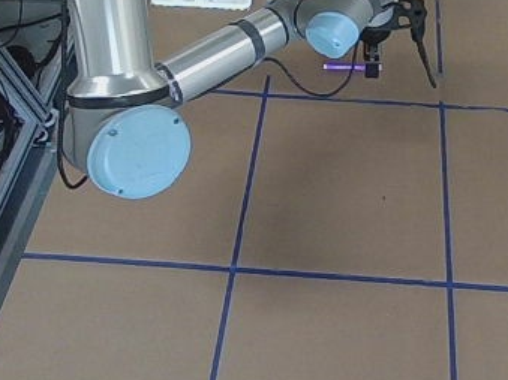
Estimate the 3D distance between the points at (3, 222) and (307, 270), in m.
1.489
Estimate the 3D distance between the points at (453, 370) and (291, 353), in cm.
27.3
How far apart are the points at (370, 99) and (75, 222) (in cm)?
65.7
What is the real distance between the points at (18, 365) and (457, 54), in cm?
107.5
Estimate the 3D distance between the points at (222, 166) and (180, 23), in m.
0.440
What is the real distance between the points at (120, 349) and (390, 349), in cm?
45.9
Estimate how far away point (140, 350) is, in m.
0.942
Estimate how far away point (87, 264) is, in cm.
103.0
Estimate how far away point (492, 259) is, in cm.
103.4
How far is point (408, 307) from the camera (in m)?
0.983
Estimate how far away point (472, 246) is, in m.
1.053
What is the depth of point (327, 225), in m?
1.069
